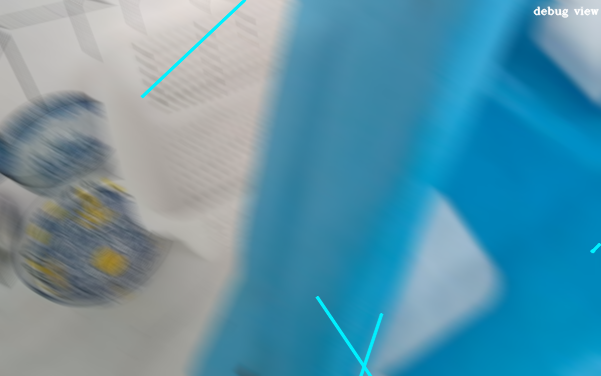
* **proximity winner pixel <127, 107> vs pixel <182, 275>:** pixel <182, 275>
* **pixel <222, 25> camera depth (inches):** 22
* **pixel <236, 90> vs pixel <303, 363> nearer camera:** pixel <303, 363>
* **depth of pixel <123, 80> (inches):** 21
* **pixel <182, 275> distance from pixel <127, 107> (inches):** 8
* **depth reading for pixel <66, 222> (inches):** 19
